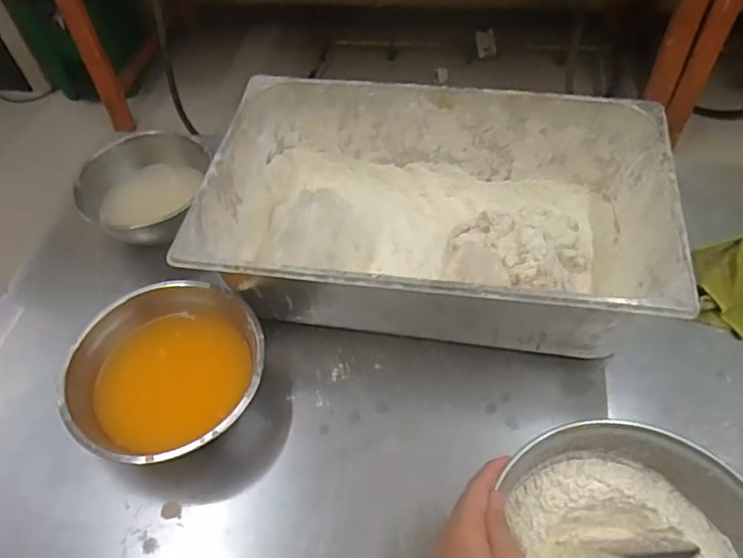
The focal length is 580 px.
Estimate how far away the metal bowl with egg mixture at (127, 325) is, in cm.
63.8
